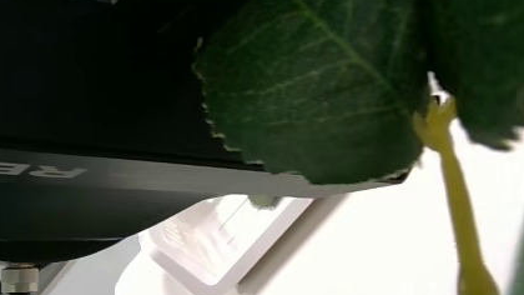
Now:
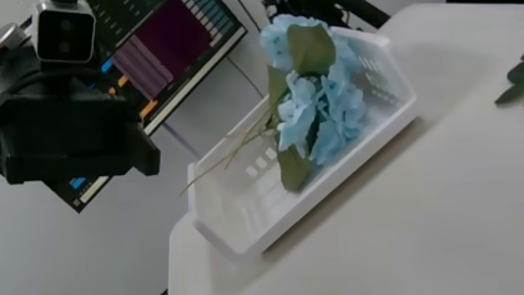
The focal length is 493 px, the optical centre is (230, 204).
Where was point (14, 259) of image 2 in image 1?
out of view
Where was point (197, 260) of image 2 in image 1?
out of view
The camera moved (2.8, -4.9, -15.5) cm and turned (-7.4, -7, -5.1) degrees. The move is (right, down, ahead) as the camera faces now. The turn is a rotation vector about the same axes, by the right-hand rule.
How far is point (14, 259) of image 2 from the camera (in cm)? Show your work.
Match in image 1: out of view, so can't triangulate
Depth by eye ≈ 267.9 cm
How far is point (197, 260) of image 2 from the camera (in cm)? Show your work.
Match in image 1: out of view, so can't triangulate
Depth by eye ≈ 91.7 cm
